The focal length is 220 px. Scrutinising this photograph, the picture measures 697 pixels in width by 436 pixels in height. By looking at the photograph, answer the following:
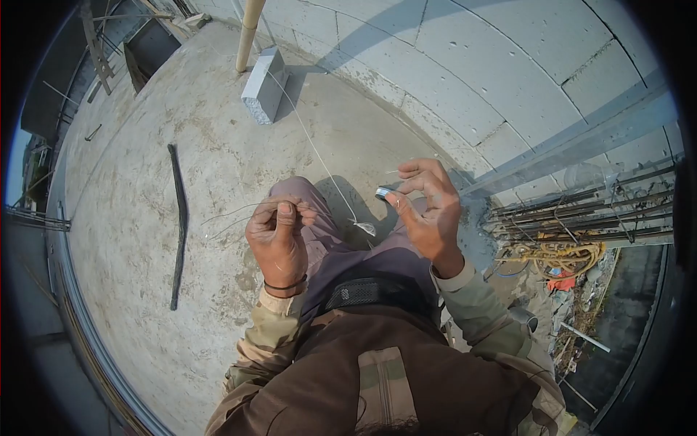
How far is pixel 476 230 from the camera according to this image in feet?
2.682

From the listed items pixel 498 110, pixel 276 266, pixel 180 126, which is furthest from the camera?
pixel 180 126

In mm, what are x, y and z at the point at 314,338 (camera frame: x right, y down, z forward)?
(-66, 227, 365)

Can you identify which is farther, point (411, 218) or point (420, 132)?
point (420, 132)

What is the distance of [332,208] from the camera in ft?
2.766

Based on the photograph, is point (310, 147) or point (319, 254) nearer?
point (319, 254)

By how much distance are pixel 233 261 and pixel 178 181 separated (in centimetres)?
51.5

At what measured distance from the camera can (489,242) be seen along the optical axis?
0.811m

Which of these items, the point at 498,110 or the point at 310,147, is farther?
the point at 310,147

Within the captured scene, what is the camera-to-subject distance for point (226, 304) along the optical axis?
2.647ft

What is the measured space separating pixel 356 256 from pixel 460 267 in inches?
12.01

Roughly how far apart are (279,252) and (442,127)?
68.3 cm

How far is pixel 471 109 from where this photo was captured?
0.508 m

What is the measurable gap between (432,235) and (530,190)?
0.551 meters

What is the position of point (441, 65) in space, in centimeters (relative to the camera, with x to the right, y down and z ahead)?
(23.8, -39.3, 45.6)

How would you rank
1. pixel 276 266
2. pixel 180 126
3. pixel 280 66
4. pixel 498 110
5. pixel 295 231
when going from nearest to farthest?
pixel 276 266 → pixel 295 231 → pixel 498 110 → pixel 280 66 → pixel 180 126

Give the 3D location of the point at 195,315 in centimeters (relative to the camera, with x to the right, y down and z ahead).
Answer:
(-74.0, 47.8, 79.5)

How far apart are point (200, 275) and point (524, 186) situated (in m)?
1.317

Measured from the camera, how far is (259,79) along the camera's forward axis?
696mm

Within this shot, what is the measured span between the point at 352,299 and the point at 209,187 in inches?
32.81

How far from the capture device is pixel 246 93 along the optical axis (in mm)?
691

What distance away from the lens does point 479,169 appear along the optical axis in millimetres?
705

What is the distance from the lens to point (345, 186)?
0.843 m
